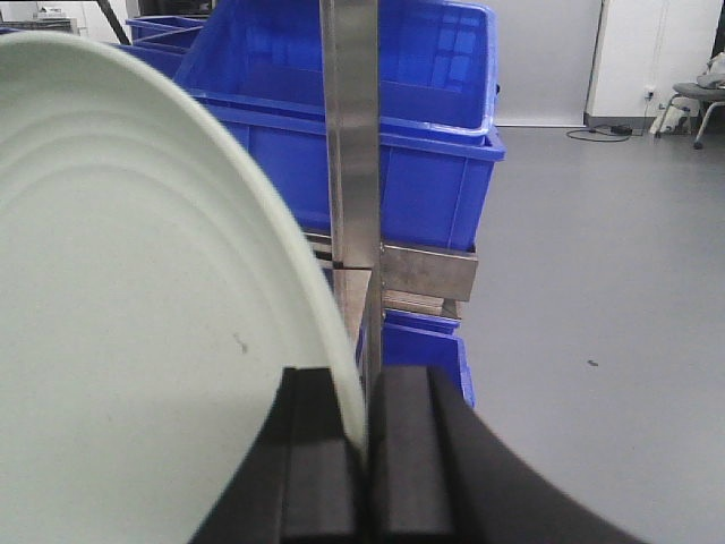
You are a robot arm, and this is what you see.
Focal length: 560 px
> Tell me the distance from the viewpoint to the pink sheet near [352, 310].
I can't spot any pink sheet.
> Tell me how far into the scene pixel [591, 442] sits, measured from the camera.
58.5 inches
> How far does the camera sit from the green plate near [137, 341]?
5.9 inches
